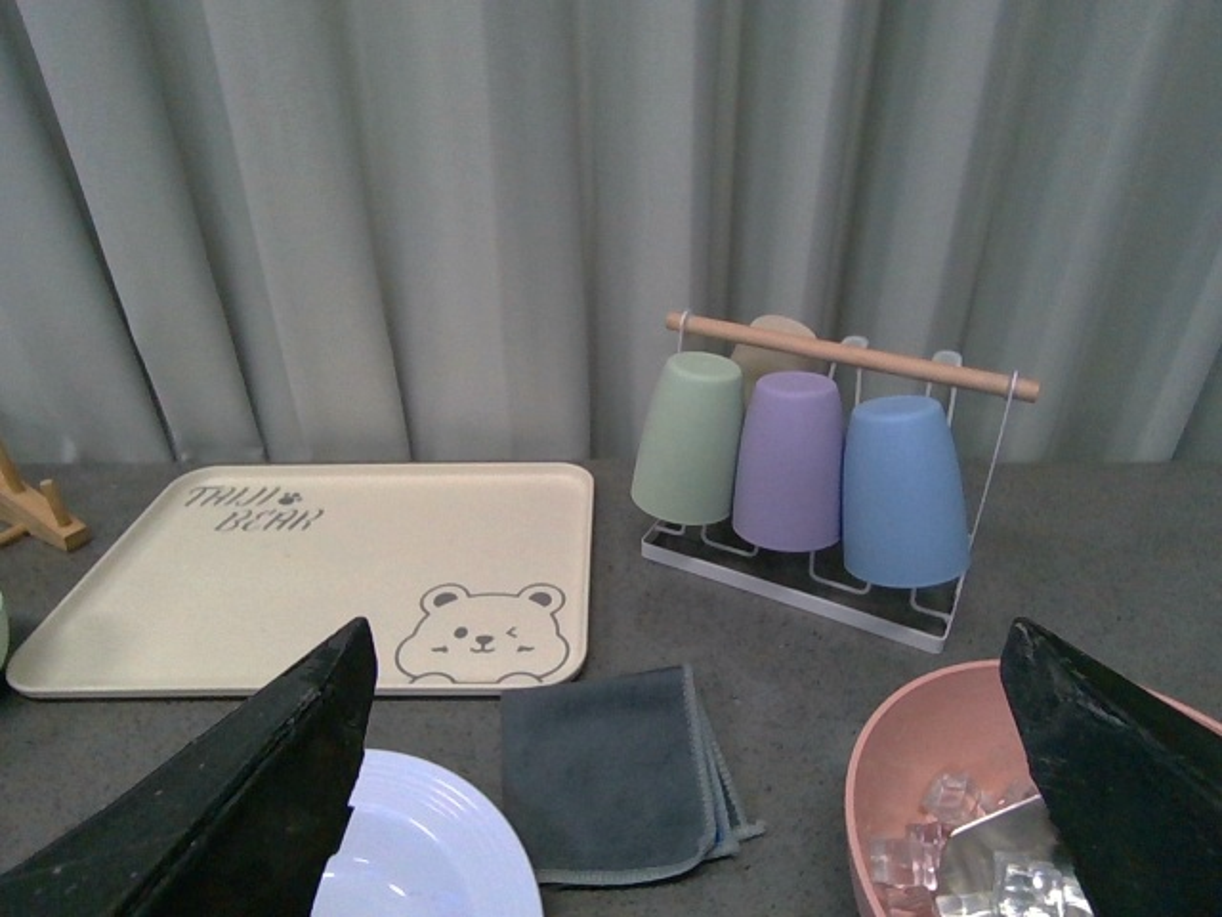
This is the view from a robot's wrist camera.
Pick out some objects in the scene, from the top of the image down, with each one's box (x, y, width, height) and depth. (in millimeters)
1. cup drying rack: [642, 313, 397, 340], 559 mm
2. green cup: [630, 352, 115, 173], 528 mm
3. purple cup: [731, 371, 113, 181], 491 mm
4. blue cup: [842, 395, 128, 193], 462 mm
5. wooden stand: [0, 441, 92, 111], 621 mm
6. pink bowl: [844, 659, 185, 258], 363 mm
7. dark gray cloth: [500, 665, 262, 221], 417 mm
8. white plate: [311, 749, 231, 168], 371 mm
9. clear ice cube: [920, 772, 63, 55], 363 mm
10. clear ice cube: [907, 821, 42, 69], 345 mm
11. clear ice cube: [869, 839, 47, 47], 339 mm

